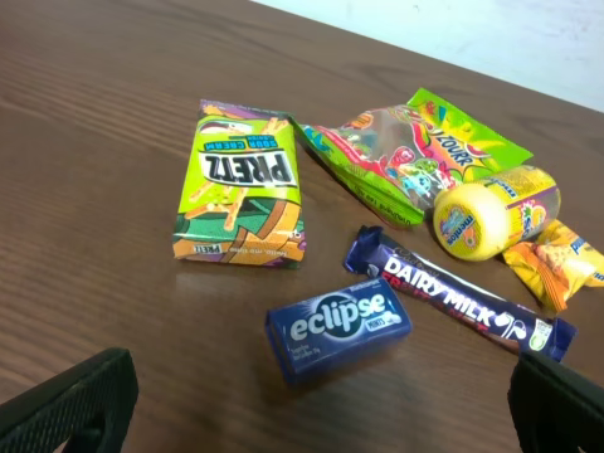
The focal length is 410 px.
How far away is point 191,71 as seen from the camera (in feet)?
1.36

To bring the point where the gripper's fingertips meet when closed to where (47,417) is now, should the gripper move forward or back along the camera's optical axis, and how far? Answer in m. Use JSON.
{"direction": "back", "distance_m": 0.027}

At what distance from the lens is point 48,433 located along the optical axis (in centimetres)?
6.9

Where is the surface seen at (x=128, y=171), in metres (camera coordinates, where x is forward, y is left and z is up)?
(0.305, 0.127, 0.040)

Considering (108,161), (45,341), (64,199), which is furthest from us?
(108,161)

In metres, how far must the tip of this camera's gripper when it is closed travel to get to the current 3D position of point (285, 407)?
0.13

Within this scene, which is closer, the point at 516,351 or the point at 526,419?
the point at 526,419

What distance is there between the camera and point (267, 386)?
21.8 cm

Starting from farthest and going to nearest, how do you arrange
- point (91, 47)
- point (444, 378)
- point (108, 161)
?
point (91, 47) → point (108, 161) → point (444, 378)

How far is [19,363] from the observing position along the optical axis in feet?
0.67

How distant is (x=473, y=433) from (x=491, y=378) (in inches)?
1.51

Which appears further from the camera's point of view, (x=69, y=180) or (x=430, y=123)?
(x=430, y=123)

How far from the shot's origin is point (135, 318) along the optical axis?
0.23 meters

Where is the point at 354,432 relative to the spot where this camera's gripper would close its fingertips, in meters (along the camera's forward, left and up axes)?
(0.114, -0.024, -0.073)

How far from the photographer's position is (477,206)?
0.889ft

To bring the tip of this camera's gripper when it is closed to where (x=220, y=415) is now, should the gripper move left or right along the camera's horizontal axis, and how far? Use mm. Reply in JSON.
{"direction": "left", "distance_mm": 44}

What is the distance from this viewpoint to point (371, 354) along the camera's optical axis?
24.0 centimetres

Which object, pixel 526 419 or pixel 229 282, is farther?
pixel 229 282

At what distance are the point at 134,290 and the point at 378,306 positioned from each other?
0.14 m

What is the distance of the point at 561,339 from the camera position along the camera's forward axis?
0.793ft

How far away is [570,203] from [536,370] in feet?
1.21

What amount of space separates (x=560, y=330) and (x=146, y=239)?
26.6 centimetres

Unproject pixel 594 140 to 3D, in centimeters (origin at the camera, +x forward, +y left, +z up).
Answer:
(48.1, -35.9, 10.6)

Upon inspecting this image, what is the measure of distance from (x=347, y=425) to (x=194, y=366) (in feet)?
0.28

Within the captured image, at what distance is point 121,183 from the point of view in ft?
0.97

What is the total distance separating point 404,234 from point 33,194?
260mm

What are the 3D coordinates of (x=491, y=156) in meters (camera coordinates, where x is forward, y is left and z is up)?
(0.346, -0.164, 0.060)
